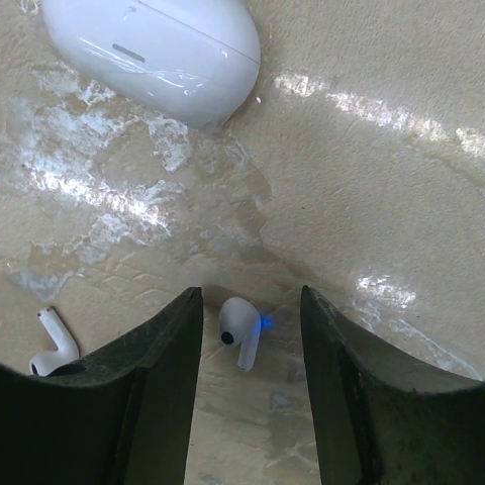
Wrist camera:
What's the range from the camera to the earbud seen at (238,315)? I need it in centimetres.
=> 14.9 centimetres
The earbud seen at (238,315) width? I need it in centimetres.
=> 1.6 centimetres
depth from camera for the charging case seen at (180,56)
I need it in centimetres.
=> 11.0 centimetres
